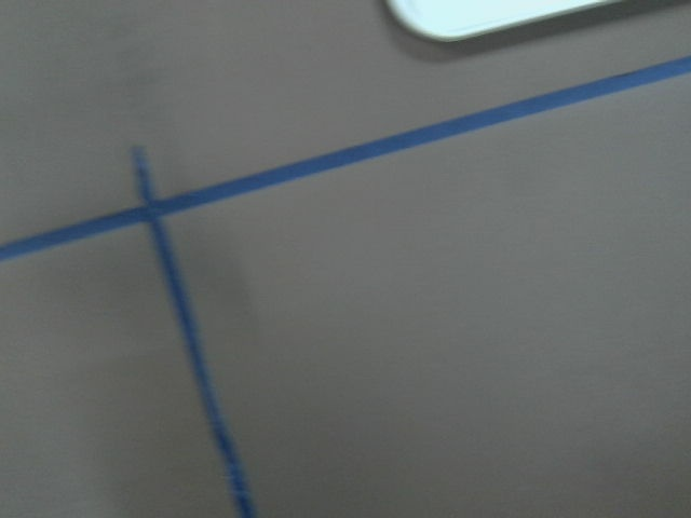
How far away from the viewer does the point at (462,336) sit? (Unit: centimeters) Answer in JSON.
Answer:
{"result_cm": 30.6}
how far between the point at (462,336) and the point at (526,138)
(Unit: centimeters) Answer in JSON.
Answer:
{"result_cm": 12.6}
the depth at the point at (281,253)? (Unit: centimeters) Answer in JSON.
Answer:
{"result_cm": 30.5}
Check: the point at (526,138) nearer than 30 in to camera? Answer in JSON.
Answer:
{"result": true}
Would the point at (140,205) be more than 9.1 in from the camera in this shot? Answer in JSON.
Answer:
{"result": true}
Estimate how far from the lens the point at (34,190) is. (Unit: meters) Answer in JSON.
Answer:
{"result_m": 0.304}
